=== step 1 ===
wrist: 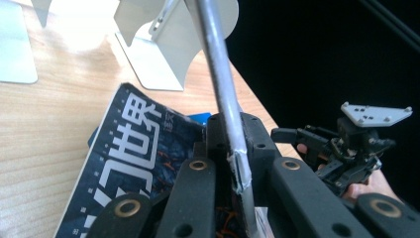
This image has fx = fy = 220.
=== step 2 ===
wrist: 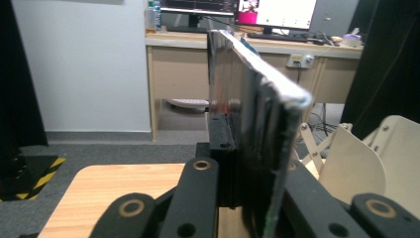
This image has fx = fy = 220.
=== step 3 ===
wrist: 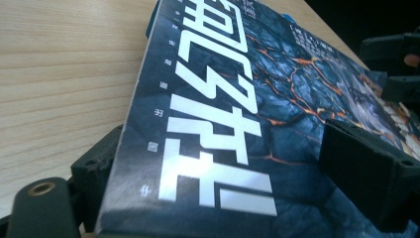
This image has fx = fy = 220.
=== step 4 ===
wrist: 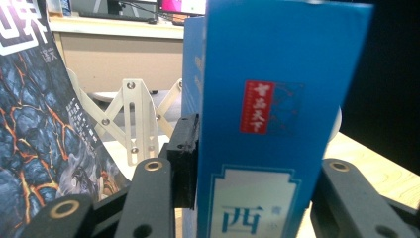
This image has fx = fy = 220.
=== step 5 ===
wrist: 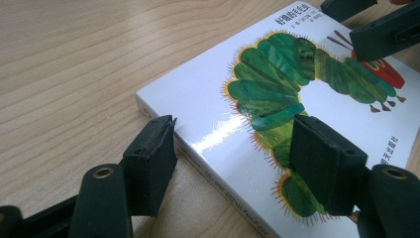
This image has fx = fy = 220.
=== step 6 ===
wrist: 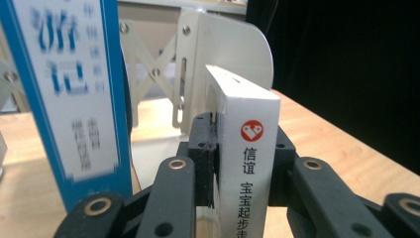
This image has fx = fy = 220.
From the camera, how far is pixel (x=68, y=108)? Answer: ~7.0 cm.
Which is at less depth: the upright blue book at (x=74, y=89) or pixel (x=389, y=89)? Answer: The upright blue book at (x=74, y=89).
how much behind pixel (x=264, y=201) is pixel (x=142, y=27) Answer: ~122.9 cm.
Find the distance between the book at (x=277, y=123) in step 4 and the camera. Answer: ~5.9 cm.
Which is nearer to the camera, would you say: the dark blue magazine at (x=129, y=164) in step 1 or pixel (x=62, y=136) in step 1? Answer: The dark blue magazine at (x=129, y=164) in step 1.
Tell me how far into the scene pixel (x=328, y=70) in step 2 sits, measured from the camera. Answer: ~156.3 cm.
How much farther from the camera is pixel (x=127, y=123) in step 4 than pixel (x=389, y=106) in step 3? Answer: 8.9 cm.
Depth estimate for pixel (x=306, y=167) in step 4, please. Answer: ~6.4 cm.
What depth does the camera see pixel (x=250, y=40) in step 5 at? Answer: ~15.1 cm.
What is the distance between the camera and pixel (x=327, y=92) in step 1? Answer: ~111.8 cm.
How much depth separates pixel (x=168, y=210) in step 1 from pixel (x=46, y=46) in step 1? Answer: ~21.1 cm.
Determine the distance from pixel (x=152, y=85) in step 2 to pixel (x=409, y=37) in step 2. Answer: ~147.8 cm.
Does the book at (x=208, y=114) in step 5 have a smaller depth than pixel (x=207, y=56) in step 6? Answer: Yes.
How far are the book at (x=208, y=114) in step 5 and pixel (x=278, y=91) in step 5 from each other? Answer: ~5.5 cm.
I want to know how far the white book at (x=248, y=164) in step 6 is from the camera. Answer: ~7.3 cm.
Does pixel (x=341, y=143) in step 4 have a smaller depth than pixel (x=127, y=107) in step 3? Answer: No.
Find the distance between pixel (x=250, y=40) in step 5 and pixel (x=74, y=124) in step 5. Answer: ~12.2 cm.
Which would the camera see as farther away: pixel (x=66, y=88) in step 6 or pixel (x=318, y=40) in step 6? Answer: Pixel (x=318, y=40) in step 6.
